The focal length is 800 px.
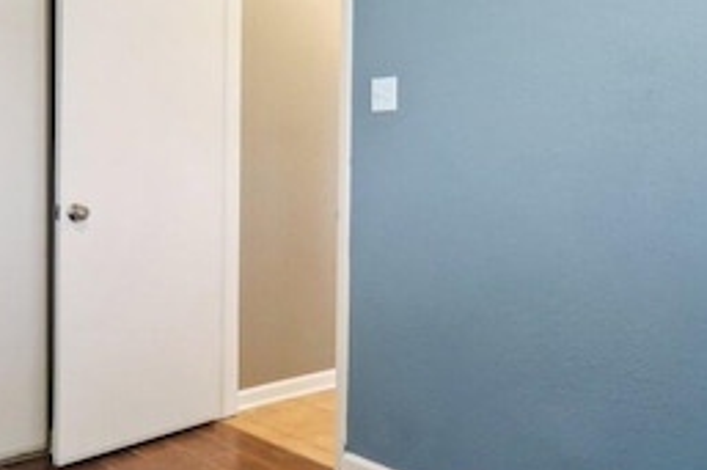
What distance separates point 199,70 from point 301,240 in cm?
101

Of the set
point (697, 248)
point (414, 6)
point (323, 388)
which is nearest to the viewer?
point (697, 248)

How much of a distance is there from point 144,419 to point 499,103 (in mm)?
1887

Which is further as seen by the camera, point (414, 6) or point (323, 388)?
point (323, 388)

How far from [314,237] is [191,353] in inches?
36.1

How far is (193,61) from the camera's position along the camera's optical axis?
328 cm

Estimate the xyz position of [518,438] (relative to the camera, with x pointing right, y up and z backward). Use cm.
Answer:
(49, -61, -248)

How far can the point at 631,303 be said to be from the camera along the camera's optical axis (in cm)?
221

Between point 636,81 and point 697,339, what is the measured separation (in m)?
0.68

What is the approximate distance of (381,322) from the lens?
2859mm

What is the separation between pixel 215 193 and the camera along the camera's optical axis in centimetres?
341

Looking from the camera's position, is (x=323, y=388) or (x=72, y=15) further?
(x=323, y=388)

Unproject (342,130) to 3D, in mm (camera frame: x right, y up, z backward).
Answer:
(-49, 385, -2922)

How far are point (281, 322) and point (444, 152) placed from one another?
1551mm

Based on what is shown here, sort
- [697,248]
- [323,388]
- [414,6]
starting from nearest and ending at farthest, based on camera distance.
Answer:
[697,248], [414,6], [323,388]

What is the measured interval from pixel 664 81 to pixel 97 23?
1.99m

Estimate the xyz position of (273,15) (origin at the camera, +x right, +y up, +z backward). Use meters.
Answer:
(-0.38, 1.03, -3.69)

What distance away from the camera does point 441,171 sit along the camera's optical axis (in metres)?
2.63

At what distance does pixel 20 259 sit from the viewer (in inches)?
120

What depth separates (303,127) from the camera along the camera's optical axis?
3874 millimetres

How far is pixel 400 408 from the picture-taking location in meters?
2.82

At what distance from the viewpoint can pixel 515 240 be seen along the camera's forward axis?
2.45 metres
